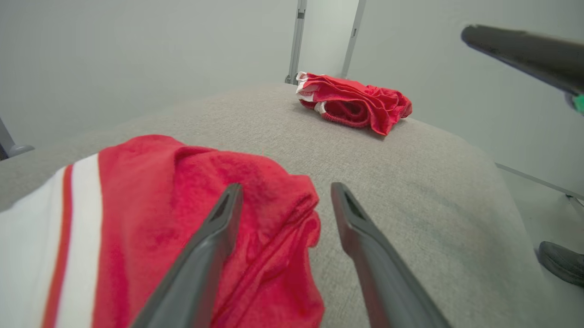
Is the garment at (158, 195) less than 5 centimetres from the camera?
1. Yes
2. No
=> 2.
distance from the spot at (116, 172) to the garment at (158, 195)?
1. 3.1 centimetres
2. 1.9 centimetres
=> 1.
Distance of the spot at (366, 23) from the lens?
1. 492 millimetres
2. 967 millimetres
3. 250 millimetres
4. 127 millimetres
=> 2.
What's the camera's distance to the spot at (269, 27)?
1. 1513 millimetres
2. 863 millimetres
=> 2.
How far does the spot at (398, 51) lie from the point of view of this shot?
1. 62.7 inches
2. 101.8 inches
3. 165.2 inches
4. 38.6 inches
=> 4.
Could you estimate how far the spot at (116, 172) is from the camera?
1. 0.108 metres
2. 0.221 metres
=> 1.
